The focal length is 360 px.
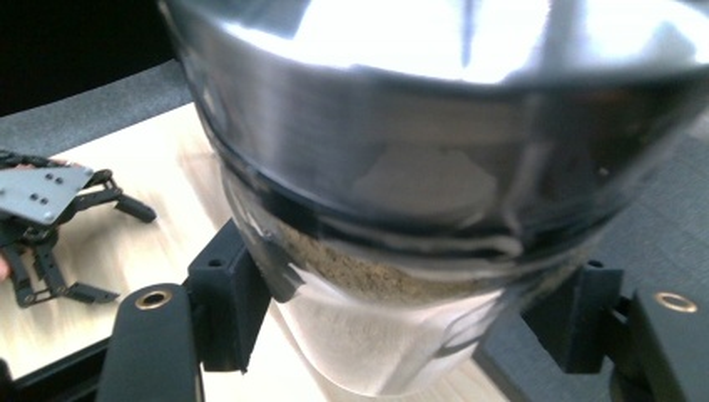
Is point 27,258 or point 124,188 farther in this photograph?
point 124,188

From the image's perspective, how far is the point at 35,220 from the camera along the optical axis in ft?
0.941

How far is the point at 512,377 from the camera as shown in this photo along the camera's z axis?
32.2 cm

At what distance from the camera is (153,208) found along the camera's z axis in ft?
1.414

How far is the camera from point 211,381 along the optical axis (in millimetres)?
320

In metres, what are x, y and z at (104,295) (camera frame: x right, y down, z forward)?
(-0.238, 0.090, 0.344)

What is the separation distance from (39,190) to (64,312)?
13.3 centimetres

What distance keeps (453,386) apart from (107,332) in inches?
12.91

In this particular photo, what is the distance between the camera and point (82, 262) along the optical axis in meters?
0.385

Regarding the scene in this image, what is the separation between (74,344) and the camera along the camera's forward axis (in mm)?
333

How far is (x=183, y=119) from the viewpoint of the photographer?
0.528 metres

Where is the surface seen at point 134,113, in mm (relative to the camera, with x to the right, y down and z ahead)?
(-761, -304, 1254)

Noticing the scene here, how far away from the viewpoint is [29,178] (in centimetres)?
29.0

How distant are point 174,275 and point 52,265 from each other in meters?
0.102

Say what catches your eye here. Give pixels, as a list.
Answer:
- jar [393, 252]

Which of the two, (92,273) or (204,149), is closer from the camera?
(92,273)

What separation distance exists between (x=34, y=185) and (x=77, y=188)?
0.028 meters
